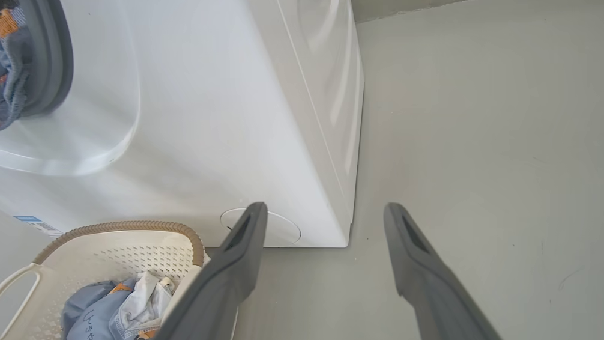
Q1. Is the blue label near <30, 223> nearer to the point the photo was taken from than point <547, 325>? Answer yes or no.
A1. no

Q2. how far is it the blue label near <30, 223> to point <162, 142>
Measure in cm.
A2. around 43.3cm

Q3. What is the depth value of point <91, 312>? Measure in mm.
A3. around 410mm

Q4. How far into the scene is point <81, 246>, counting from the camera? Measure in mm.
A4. around 437mm

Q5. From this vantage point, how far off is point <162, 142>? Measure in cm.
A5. around 28.2cm

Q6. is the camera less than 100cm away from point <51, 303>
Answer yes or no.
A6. yes

